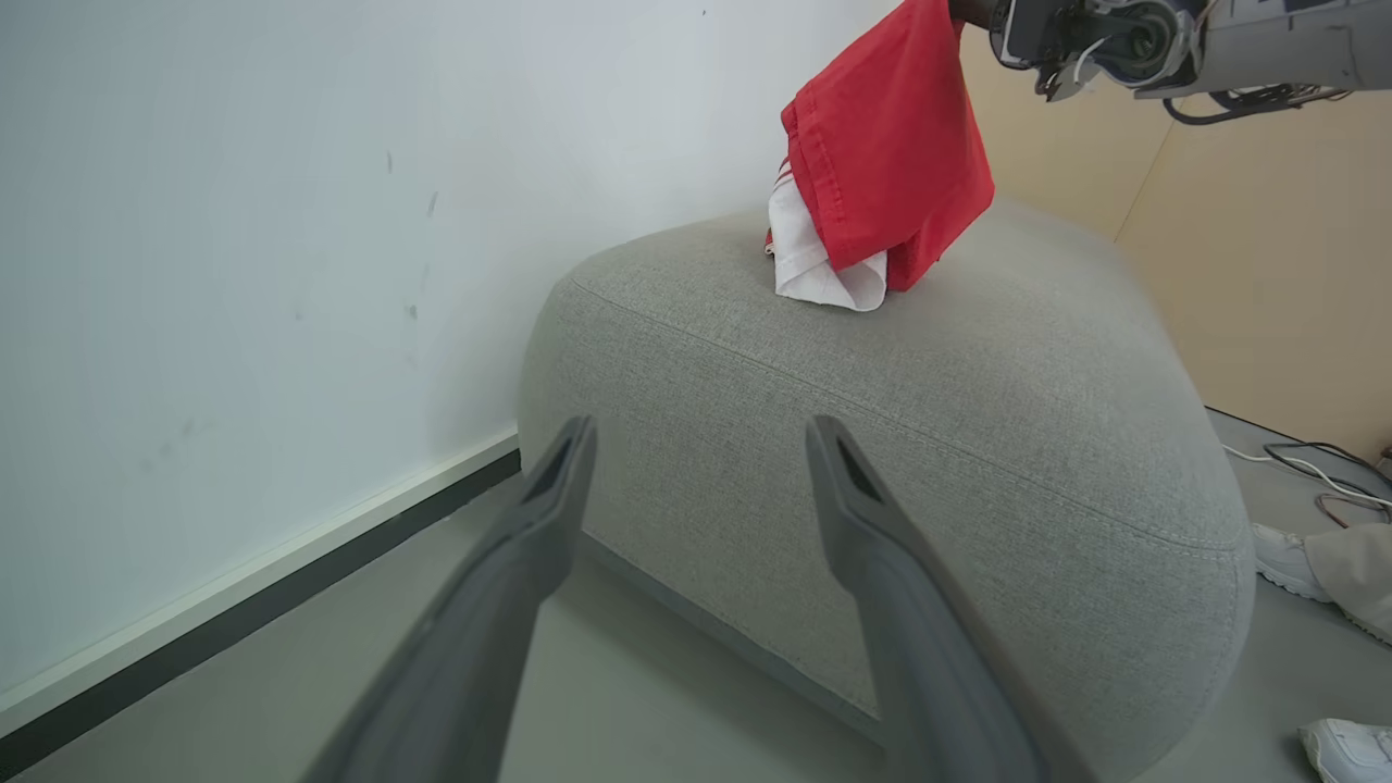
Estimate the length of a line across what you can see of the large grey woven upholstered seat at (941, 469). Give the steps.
Actual size ≈ 51.6 cm
Edges: (520, 383), (1249, 532)
Apparent size = √((1249 − 520)² + (532 − 383)²) = 744 px
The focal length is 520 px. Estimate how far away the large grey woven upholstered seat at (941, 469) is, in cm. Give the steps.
Depth = focal length × actual size ÷ apparent size = 520 × 51.6 ÷ 744 = 36.1 cm
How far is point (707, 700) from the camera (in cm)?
48.0
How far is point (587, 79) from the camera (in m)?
0.527
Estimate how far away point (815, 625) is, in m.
0.377
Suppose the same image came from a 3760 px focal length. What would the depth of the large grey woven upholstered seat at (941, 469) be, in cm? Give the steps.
Depth = focal length × actual size ÷ apparent size = 3760 × 51.6 ÷ 744 = 260.8 cm
